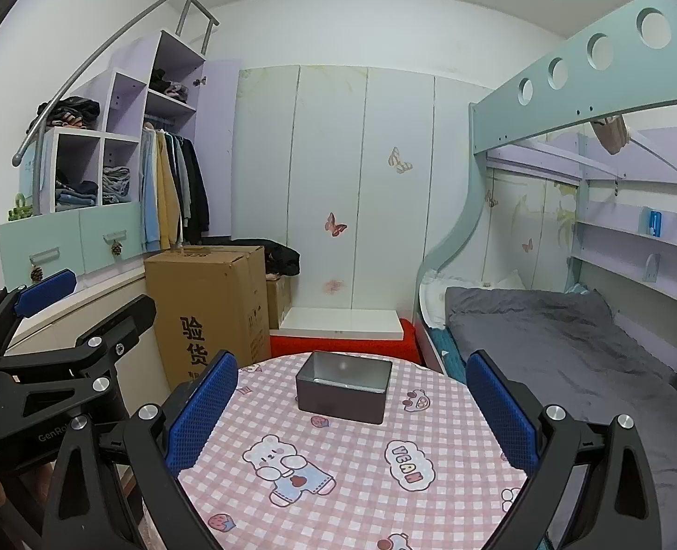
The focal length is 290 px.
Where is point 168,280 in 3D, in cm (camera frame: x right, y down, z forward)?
(-65.2, 2.3, 96.7)

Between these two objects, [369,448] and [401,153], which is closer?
[369,448]

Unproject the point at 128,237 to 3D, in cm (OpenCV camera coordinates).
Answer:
(-89.0, -15.4, 97.1)

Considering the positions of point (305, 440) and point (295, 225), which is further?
point (295, 225)

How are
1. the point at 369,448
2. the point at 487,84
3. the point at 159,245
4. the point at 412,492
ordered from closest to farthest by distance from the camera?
the point at 412,492
the point at 369,448
the point at 159,245
the point at 487,84

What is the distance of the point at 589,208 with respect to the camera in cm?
132.8

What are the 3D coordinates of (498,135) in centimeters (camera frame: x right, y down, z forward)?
(73.4, -64.9, 107.3)

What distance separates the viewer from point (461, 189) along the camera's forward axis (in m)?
1.487

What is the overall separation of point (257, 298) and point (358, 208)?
0.761 metres

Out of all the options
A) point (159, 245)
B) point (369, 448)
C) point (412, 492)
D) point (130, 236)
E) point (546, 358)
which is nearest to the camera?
point (412, 492)

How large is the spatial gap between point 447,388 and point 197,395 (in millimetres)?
510

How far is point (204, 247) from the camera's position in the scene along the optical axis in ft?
4.010

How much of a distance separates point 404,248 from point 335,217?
1.406 feet

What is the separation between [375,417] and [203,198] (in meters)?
1.433

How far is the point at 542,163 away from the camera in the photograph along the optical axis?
4.436ft

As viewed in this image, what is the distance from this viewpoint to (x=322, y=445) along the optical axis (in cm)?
36.3

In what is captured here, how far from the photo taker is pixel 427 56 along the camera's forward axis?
51.29 inches

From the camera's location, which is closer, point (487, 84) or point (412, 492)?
point (412, 492)

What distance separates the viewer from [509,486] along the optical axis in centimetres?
25.2

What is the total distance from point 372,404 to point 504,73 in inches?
78.97

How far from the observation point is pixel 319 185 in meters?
1.544

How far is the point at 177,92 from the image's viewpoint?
1172 millimetres

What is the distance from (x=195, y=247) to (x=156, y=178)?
0.381m
